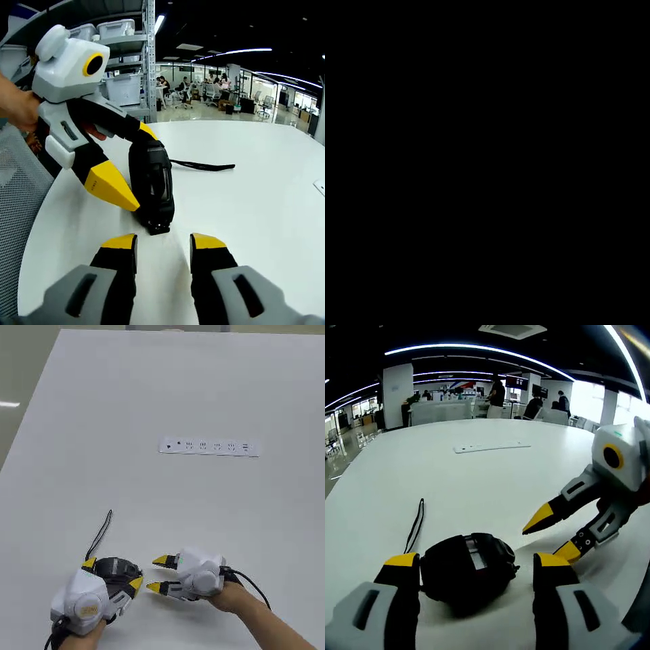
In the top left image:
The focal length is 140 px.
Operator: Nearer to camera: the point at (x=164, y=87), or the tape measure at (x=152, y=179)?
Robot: tape measure at (x=152, y=179)
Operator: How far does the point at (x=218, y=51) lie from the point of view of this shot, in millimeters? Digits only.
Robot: 4112
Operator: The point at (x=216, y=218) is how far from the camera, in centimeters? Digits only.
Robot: 16.7
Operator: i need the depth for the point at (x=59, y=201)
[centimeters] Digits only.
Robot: 19.4
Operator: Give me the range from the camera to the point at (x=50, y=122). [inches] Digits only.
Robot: 3.5
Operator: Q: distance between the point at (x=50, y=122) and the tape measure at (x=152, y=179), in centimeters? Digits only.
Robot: 11.1
